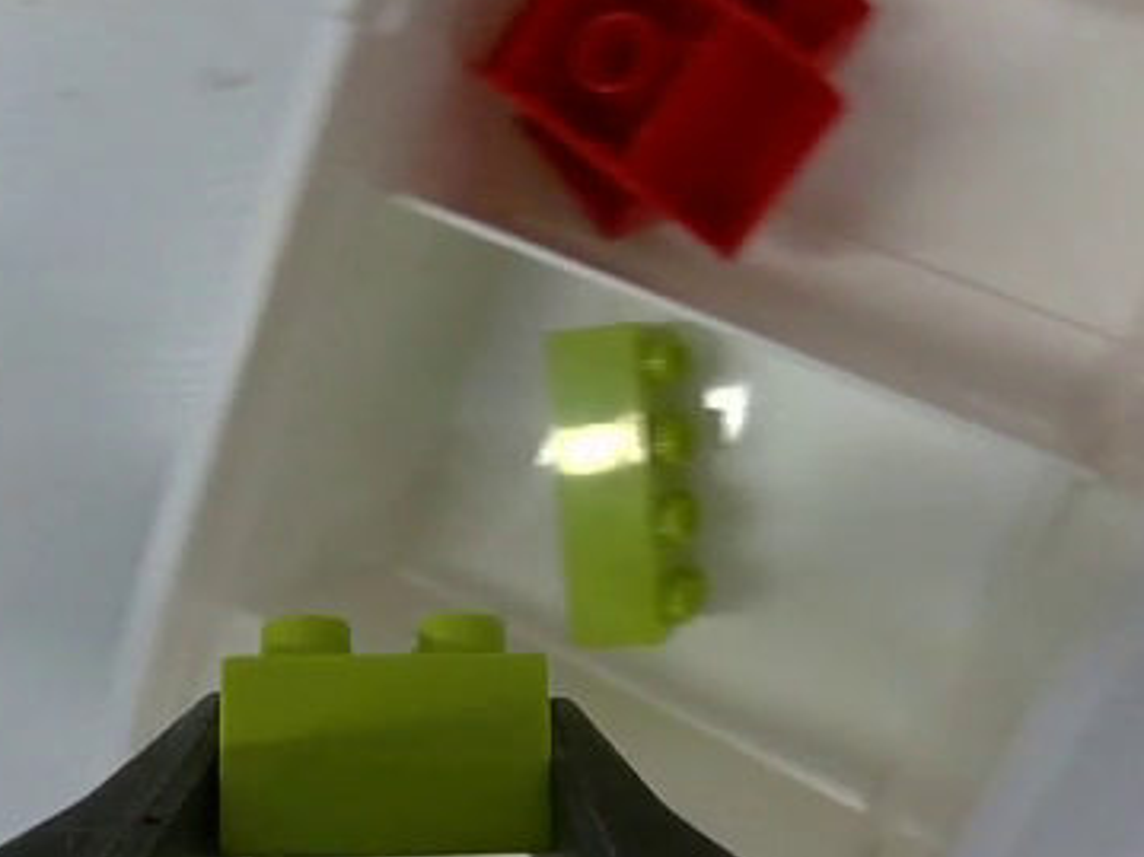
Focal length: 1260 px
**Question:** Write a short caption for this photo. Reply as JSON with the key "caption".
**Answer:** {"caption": "A gripper holding a toy brick above a pale divided tray with more bricks inside"}

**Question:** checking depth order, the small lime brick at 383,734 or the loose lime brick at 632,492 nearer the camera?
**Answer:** The small lime brick.

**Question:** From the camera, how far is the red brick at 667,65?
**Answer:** Approx. 203 mm.

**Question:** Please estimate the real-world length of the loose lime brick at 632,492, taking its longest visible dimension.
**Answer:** Approx. 62 mm.

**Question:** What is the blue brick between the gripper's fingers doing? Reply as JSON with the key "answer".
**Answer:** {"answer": "The brick between the gripper's fingers is lime green, not blue, and it is being held with its studs pointing toward the top of the photo."}

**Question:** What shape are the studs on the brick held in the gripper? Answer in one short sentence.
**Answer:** They are short round cylinders.

